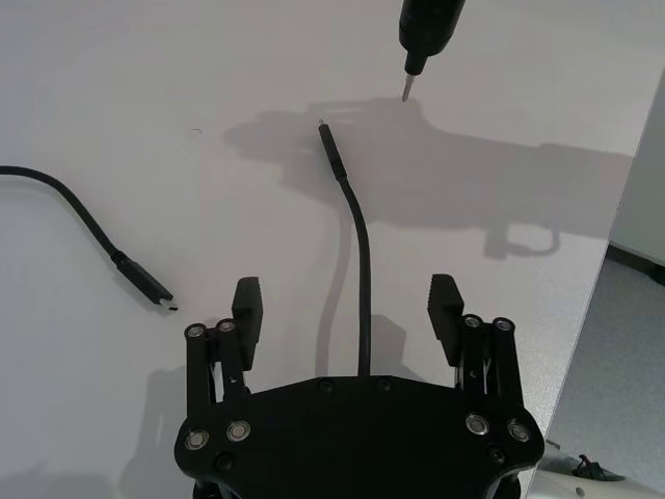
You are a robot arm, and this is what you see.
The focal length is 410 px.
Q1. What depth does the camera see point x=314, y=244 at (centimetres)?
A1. 21.0 cm from the camera.

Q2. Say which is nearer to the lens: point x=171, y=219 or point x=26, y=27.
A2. Point x=171, y=219.

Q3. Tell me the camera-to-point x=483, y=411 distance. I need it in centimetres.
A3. Around 10.3 cm.

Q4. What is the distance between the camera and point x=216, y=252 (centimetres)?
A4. Its depth is about 20.8 cm.

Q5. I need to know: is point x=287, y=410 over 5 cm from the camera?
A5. Yep.

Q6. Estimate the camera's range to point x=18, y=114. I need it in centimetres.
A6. Roughly 28.1 cm from the viewpoint.

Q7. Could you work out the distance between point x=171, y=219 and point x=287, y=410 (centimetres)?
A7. Estimated: 14.7 cm.

